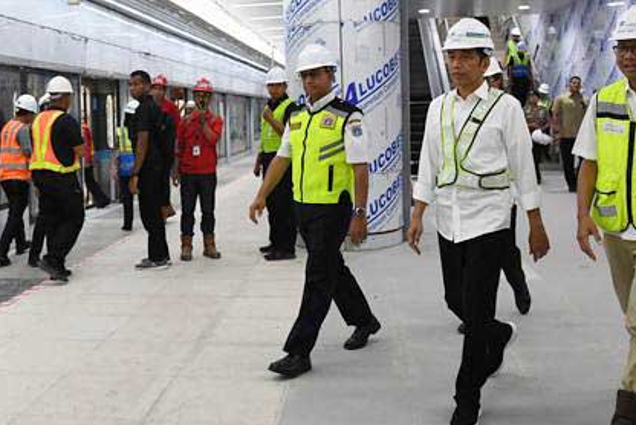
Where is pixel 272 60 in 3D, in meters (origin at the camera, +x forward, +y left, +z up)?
(26.48, 1.44, 4.85)

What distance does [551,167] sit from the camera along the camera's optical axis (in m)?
17.8

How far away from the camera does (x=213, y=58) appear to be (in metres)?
21.3

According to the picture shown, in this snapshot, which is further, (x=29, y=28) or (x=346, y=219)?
(x=29, y=28)

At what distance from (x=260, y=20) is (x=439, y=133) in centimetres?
1444

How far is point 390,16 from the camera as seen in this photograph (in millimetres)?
8152

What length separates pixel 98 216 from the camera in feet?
38.0

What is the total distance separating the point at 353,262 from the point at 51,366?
11.3ft

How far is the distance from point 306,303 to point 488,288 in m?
1.12

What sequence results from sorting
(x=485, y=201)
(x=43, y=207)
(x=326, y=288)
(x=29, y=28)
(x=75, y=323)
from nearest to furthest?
(x=485, y=201), (x=326, y=288), (x=75, y=323), (x=43, y=207), (x=29, y=28)

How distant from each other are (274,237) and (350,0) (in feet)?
7.83

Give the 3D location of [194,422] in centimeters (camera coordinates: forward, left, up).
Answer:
(377, 55, -94)

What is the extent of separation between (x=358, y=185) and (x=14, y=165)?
4.43m

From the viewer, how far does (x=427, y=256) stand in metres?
7.84

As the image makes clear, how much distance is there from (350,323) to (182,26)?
1242 cm

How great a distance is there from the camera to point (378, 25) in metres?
8.03

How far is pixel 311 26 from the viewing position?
800 cm

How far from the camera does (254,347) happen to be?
16.3 ft

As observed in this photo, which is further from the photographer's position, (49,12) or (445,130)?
(49,12)

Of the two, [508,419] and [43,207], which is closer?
[508,419]

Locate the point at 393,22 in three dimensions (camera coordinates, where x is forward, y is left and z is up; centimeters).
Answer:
(819, -74, 187)

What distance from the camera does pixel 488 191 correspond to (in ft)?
11.9

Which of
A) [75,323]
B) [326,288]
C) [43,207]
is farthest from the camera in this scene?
[43,207]
